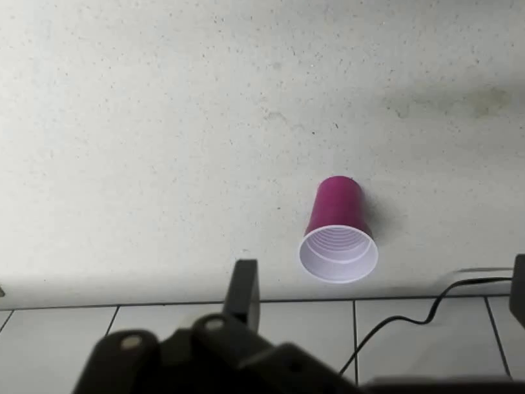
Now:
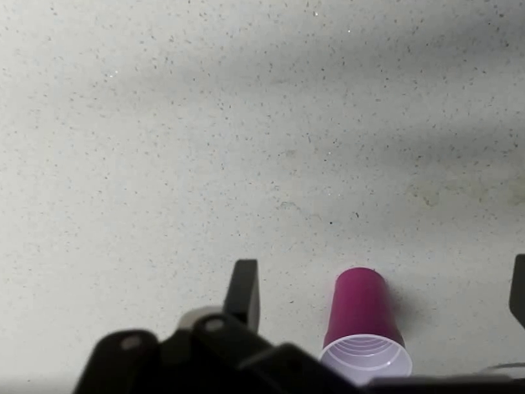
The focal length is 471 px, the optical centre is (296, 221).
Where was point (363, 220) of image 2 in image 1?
[342, 131]
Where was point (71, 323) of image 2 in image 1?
[82, 226]
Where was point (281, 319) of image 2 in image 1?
[269, 224]
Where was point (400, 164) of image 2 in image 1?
[375, 78]
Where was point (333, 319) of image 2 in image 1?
[312, 216]
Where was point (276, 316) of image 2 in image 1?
[264, 221]
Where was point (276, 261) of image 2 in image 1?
[264, 169]
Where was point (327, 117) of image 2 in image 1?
[310, 31]
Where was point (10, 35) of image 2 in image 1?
out of view
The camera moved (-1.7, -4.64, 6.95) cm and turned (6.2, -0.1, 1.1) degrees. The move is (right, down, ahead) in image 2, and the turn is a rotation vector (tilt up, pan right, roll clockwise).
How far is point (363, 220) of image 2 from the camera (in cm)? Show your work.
Match in image 1: (342, 131)
Lens distortion: small
Without the rotation = (342, 131) rotated by (-6.2, 0.1, -1.1) degrees = (341, 182)
Shift in y = 182 - 220 = -38 px
Pixels from centre = 182 - 221 = -39 px
Depth = (focal length × move down - pixels from centre × move ahead) / shift = (471 × (-4.64) - (-39) × 6.95) / (-38) = (-2185.44 - (-271.05)) / (-38) = -1914.39 / (-38) = 50.4 cm
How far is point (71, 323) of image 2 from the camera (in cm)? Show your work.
Match in image 1: (82, 226)
Lens distortion: small
Without the rotation = (82, 226) rotated by (-6.2, 0.1, -1.1) degrees = (82, 281)
Shift in y = 281 - 323 = -42 px
Pixels from centre = 281 - 221 = 60 px
Depth = (focal length × move down - pixels from centre × move ahead) / shift = (471 × (-4.64) - 60 × 6.95) / (-42) = (-2185.44 - 417) / (-42) = -2602.44 / (-42) = 62.0 cm
